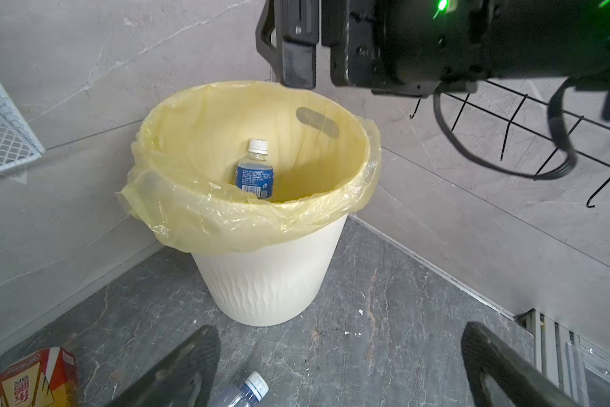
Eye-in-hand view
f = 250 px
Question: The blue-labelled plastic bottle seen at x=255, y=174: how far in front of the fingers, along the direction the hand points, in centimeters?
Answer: 32.4 centimeters

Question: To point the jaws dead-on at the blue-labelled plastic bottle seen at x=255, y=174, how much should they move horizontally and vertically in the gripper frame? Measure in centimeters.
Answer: Left by 13.8 centimeters, down by 6.6 centimeters

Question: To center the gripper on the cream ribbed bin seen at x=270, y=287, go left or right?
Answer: Left

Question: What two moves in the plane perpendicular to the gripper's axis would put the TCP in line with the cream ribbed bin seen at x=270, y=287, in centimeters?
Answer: Left by 9.2 centimeters, down by 16.2 centimeters

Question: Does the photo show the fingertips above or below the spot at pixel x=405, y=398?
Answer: Above

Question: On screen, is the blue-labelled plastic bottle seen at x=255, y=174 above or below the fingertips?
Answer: Above

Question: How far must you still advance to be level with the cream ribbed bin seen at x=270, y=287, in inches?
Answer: 7.3 inches

